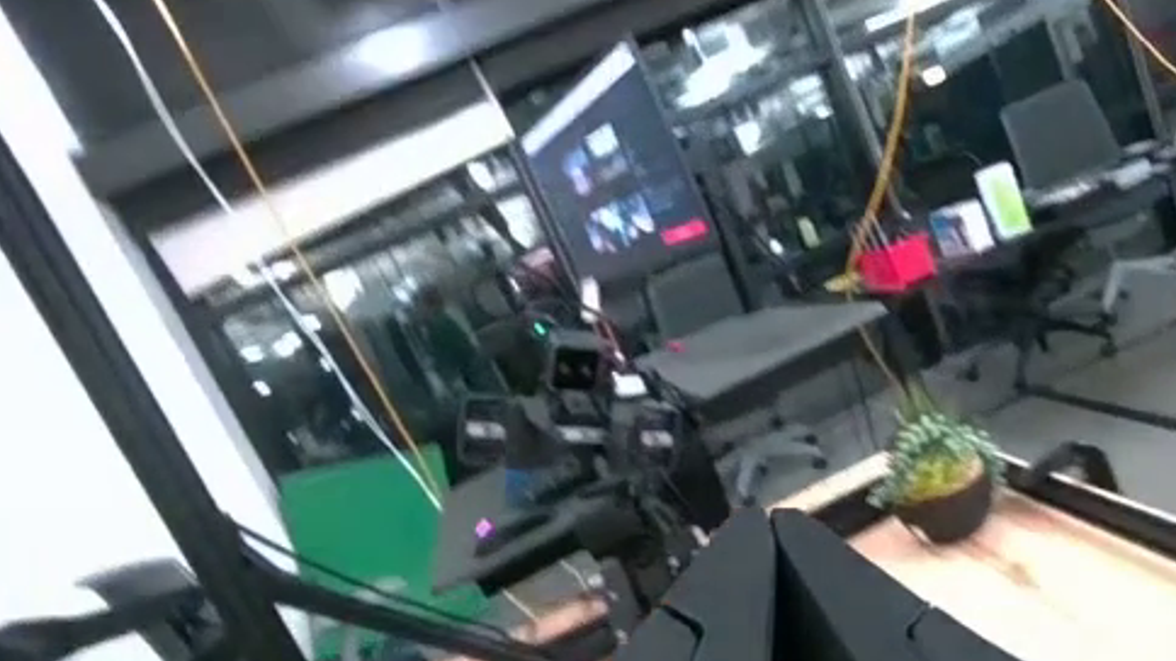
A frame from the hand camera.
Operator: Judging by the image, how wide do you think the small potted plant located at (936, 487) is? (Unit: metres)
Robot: 0.104 metres.
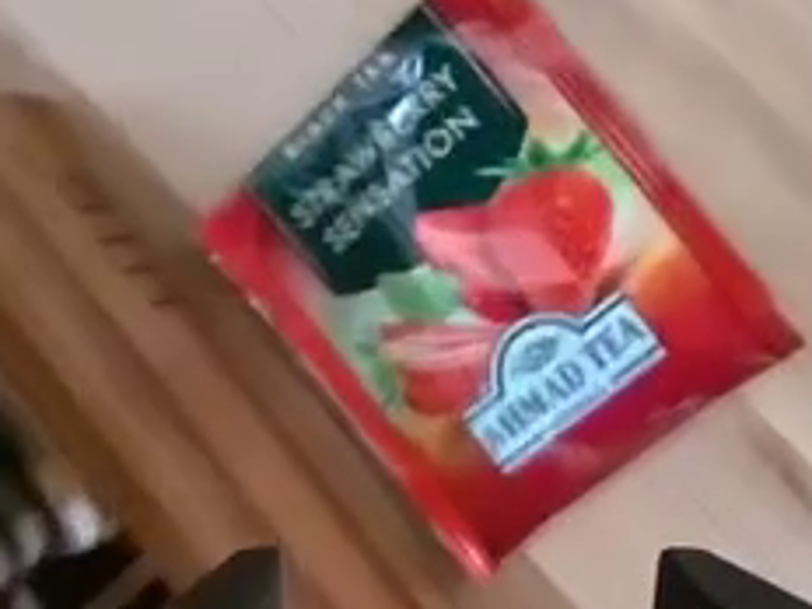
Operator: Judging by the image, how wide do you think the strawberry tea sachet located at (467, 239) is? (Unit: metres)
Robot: 0.066 metres.
